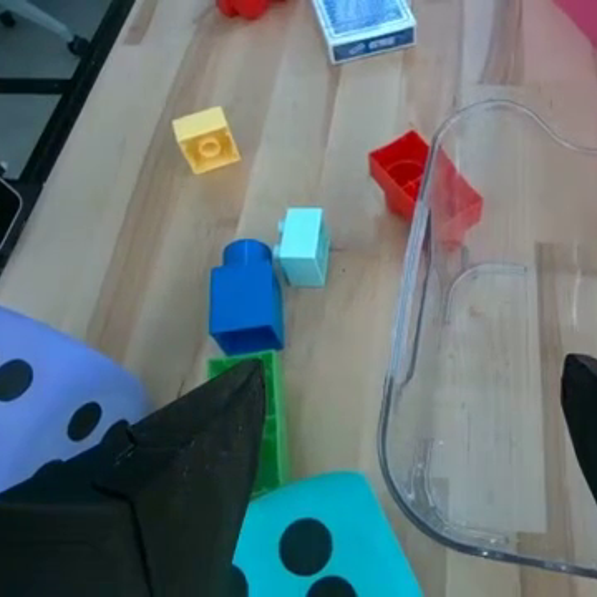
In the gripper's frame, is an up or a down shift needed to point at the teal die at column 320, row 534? Down
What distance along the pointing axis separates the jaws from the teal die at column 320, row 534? 1.5 in
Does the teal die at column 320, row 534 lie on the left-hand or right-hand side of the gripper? Left
